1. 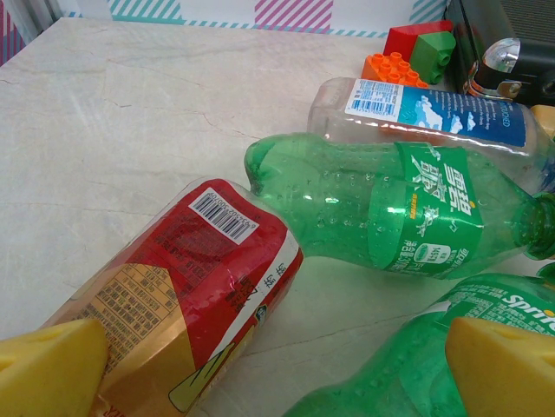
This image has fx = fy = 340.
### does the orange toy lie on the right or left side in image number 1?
right

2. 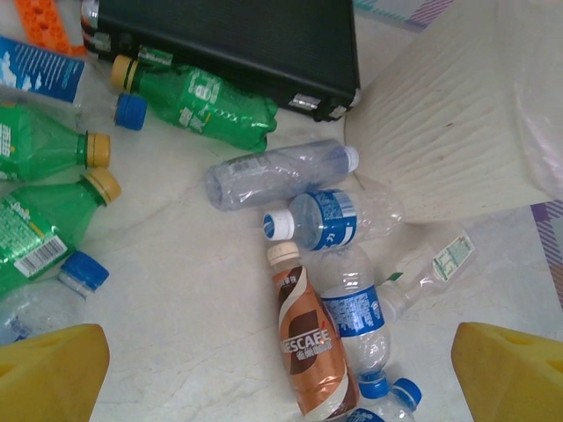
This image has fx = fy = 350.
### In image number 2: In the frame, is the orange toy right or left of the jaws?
left

